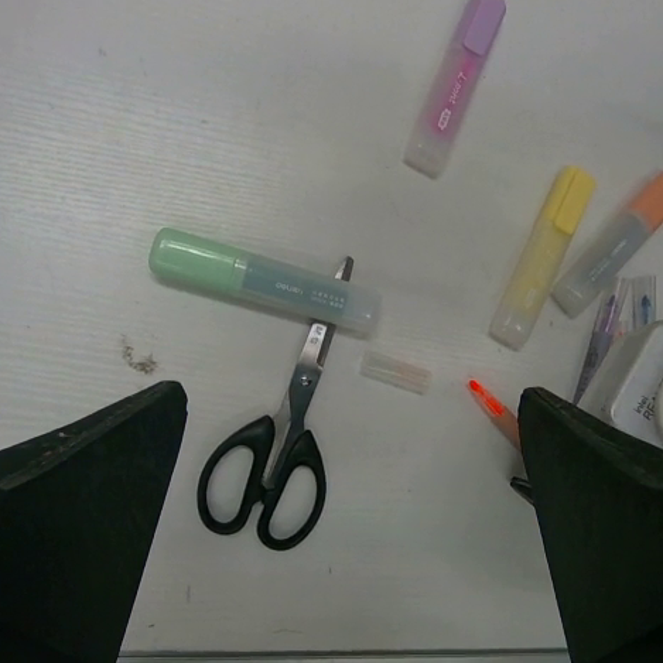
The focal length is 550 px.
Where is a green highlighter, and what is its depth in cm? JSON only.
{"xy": [263, 280], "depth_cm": 27.5}
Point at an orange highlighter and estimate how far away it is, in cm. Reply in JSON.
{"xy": [618, 242], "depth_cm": 33.9}
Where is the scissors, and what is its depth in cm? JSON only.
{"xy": [277, 458], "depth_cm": 28.4}
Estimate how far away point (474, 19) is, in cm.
31.9
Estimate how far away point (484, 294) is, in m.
0.33
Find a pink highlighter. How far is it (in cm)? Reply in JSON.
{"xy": [455, 81], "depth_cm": 31.6}
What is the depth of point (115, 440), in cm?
11.0
